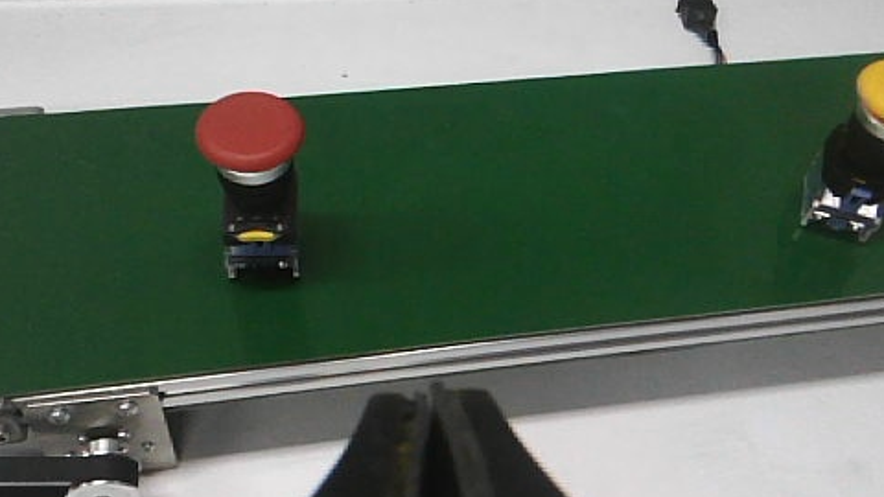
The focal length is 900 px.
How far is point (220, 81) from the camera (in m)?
0.539
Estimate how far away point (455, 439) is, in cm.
10.3
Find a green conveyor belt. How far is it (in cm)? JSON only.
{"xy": [24, 253], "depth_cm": 37.4}
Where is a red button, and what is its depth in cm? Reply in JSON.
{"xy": [249, 133], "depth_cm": 31.6}
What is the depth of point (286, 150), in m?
0.315
